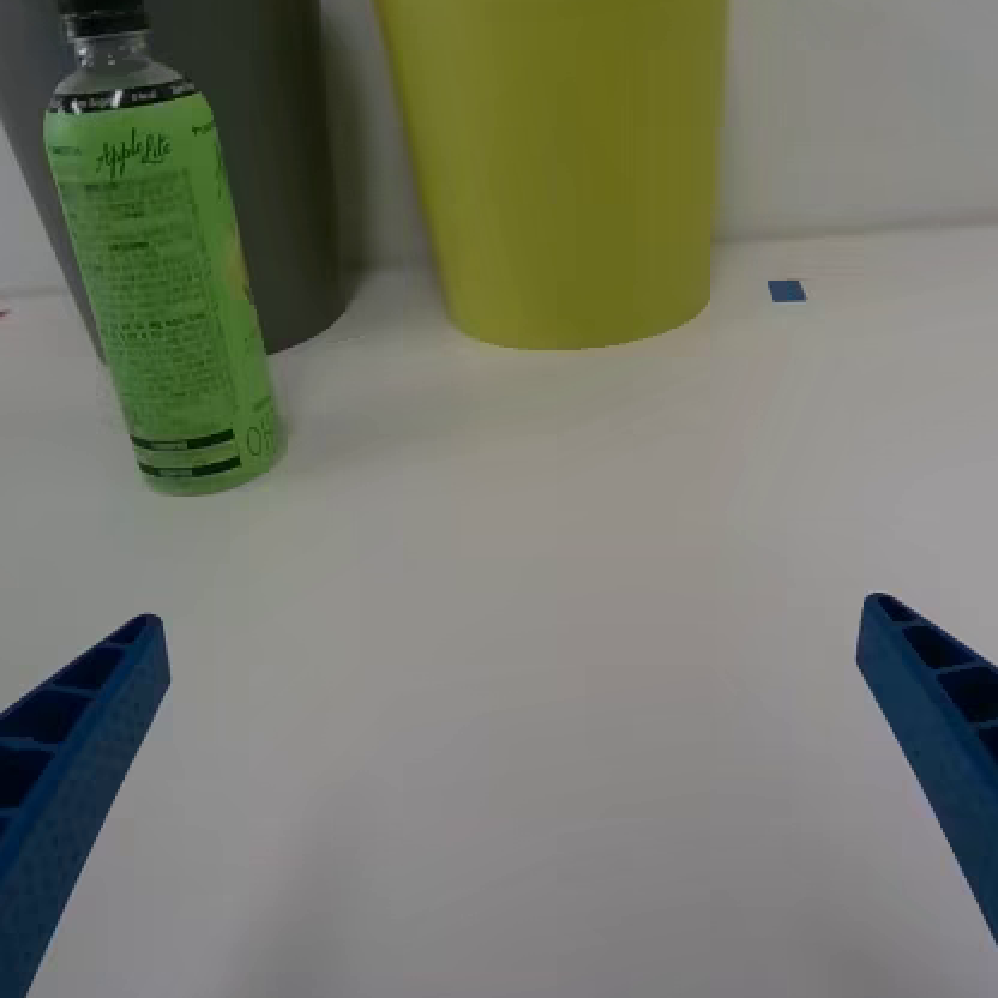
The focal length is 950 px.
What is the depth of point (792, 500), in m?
0.354
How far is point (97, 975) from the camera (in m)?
0.207
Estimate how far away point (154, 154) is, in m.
0.345
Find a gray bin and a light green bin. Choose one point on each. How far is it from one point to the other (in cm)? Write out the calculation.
Gray bin: at (257, 145), depth: about 49.9 cm
Light green bin: at (562, 106), depth: about 45.0 cm
Difference in the image plane: about 15.9 cm
Depth difference = 49.9 - 45.0 = 4.9 cm
Distance = sqrt(difference in the image plane^2 + depth difference^2) = sqrt(15.9^2 + 4.9^2) = 16.6 cm
